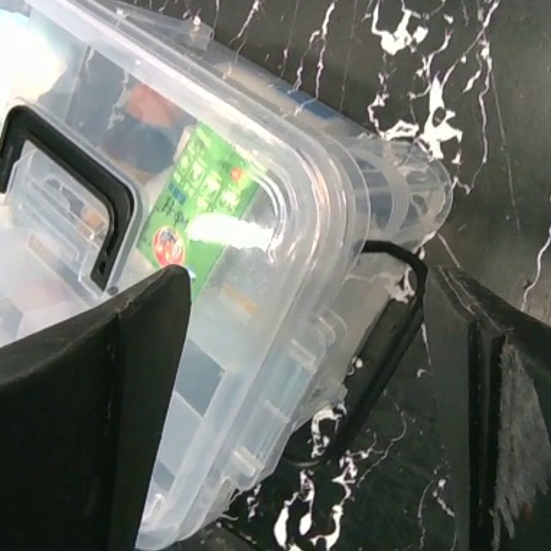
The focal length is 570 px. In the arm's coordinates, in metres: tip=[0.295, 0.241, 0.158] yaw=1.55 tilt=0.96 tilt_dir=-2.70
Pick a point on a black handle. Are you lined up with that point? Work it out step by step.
Black handle: pixel (23, 126)
Spot straight below the gripper: (338, 267)
Gap right in the image ~ -0.135 m
Gap up in the image ~ 0.045 m
Image right, in the arm's axes = (cos(yaw), sin(yaw)) = (cos(1.55), sin(1.55)) = (0.021, 1.000)
Image up, in the arm's axes = (-sin(yaw), cos(yaw)) = (-1.000, 0.021)
Move = gap right * image right + gap up * image up = -0.135 * (0.021, 1.000) + 0.045 * (-1.000, 0.021) = (-0.048, -0.134) m
Goal = tip + move = (0.295, 0.241) + (-0.048, -0.134) = (0.247, 0.107) m
Length of the move = sqrt((-0.048)**2 + (-0.134)**2) = 0.142 m
Lined up (within 0.02 m)? 0.142 >= 0.02, so no
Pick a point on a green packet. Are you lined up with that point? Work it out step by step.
Green packet: pixel (212, 181)
Spot straight below the gripper: (338, 267)
Gap right in the image ~ -0.045 m
Gap up in the image ~ 0.025 m
Image right, in the arm's axes = (cos(yaw), sin(yaw)) = (cos(1.55), sin(1.55)) = (0.021, 1.000)
Image up, in the arm's axes = (-sin(yaw), cos(yaw)) = (-1.000, 0.021)
Move = gap right * image right + gap up * image up = -0.045 * (0.021, 1.000) + 0.025 * (-1.000, 0.021) = (-0.026, -0.044) m
Goal = tip + move = (0.295, 0.241) + (-0.026, -0.044) = (0.269, 0.197) m
Length of the move = sqrt((-0.026)**2 + (-0.044)**2) = 0.051 m
Lined up (within 0.02 m)? 0.051 >= 0.02, so no
